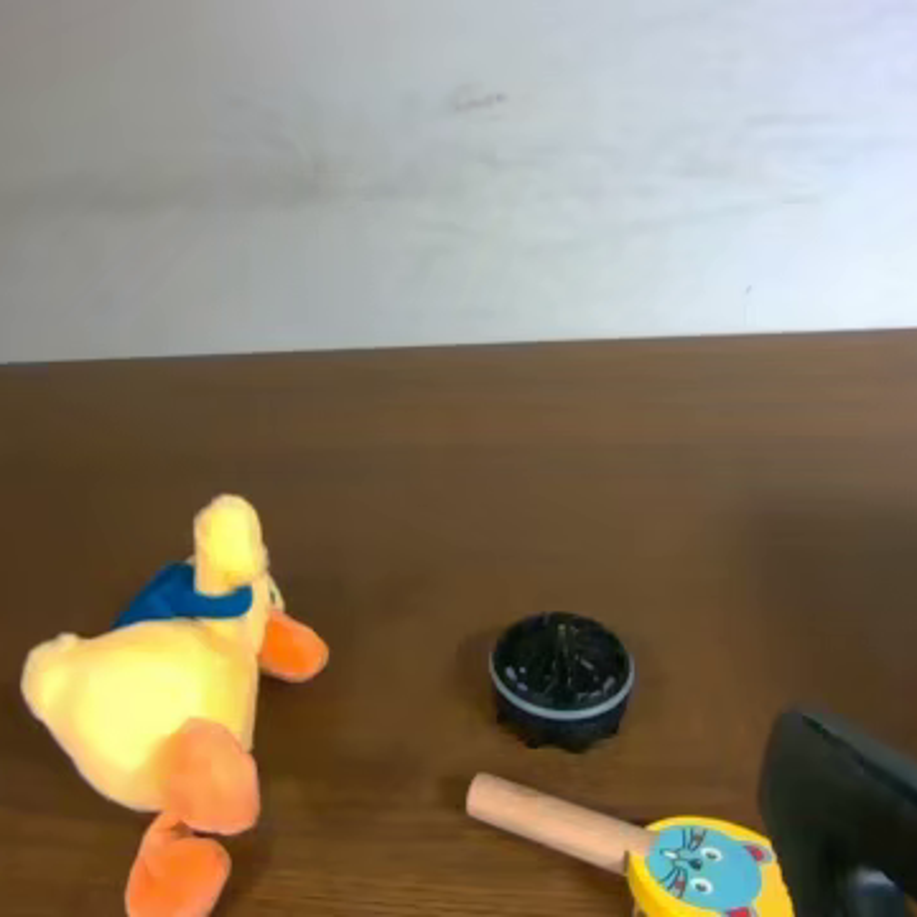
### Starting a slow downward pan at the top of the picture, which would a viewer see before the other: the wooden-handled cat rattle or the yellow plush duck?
the yellow plush duck

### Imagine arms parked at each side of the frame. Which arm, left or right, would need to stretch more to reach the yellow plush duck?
right

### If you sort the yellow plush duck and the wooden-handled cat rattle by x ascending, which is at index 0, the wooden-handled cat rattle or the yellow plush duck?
the yellow plush duck

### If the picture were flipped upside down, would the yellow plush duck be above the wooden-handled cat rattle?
no

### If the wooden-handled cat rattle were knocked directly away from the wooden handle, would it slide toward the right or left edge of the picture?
right

